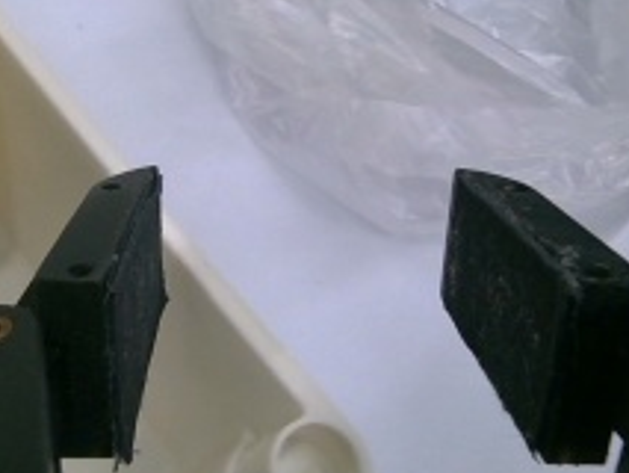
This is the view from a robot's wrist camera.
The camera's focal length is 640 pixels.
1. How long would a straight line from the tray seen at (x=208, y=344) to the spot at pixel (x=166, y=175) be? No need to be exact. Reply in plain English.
The spot at pixel (x=166, y=175) lies at a distance from the tray seen at (x=208, y=344) of about 11 centimeters.
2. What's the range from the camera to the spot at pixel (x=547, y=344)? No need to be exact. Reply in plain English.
The spot at pixel (x=547, y=344) sits 8 centimeters from the camera.
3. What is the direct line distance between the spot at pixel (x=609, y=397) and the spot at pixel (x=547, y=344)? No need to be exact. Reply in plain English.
The direct distance between the spot at pixel (x=609, y=397) and the spot at pixel (x=547, y=344) works out to 1 centimeter.
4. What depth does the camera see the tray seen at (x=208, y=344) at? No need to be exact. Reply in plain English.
The tray seen at (x=208, y=344) is at a depth of 13 centimeters.
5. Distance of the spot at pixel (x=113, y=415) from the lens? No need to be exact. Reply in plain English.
Seen from the camera, the spot at pixel (x=113, y=415) lies at a depth of 8 centimeters.
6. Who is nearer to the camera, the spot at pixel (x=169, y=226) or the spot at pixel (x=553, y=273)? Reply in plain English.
Comparing the spot at pixel (x=169, y=226) and the spot at pixel (x=553, y=273), the smaller distance from the camera belongs to the spot at pixel (x=553, y=273).
